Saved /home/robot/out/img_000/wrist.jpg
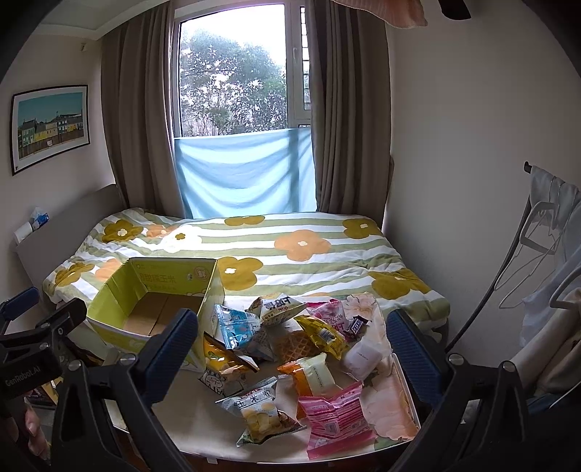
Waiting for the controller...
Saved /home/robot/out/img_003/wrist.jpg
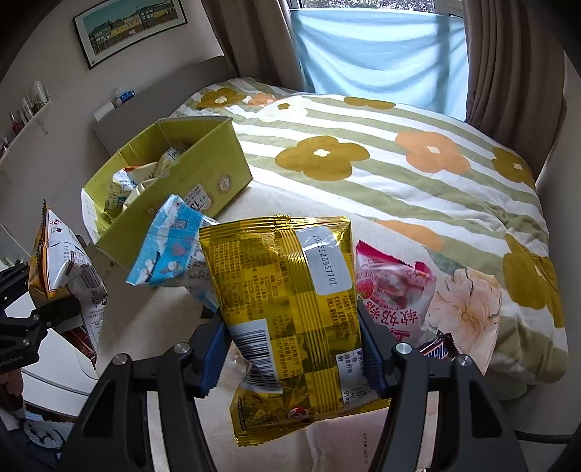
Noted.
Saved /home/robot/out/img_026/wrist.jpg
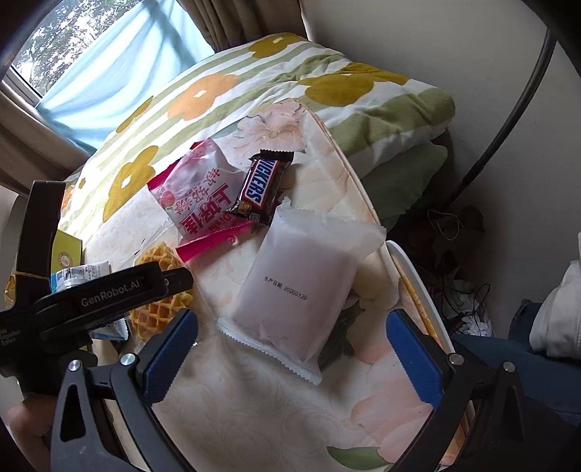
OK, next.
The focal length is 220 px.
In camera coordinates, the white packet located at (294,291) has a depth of 12.8 cm.
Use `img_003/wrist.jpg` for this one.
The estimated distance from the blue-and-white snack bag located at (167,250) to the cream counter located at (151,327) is 13.5 cm.
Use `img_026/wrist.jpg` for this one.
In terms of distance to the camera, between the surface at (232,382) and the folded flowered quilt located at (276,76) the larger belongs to the folded flowered quilt located at (276,76).
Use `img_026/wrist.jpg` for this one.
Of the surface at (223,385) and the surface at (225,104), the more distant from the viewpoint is the surface at (225,104).
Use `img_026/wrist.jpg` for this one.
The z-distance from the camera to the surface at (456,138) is 45.5 cm.
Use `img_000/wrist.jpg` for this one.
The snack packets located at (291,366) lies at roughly 37.0 cm from the camera.
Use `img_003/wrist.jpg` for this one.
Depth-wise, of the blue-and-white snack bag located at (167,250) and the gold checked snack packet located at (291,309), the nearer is the gold checked snack packet.
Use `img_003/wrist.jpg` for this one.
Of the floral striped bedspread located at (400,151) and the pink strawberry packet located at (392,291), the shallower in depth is the pink strawberry packet.
